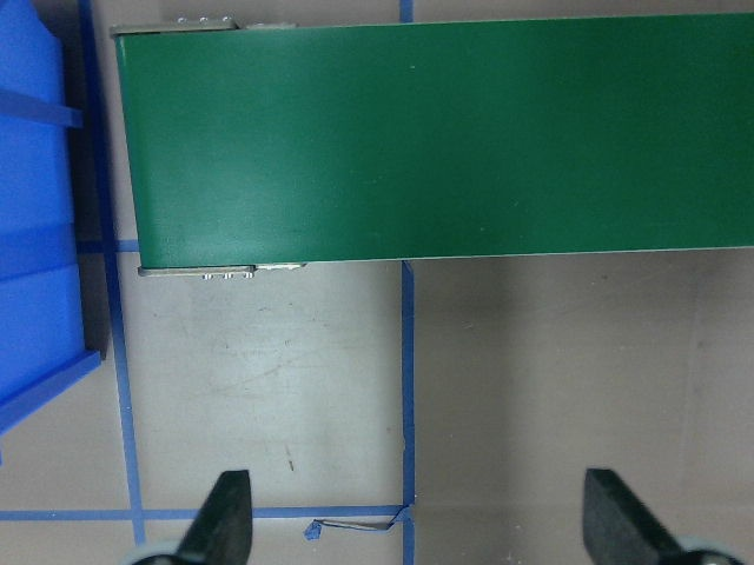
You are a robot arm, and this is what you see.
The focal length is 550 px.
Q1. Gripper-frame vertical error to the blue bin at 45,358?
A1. Down: 0.022 m.

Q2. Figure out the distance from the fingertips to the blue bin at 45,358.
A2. Roughly 0.342 m.

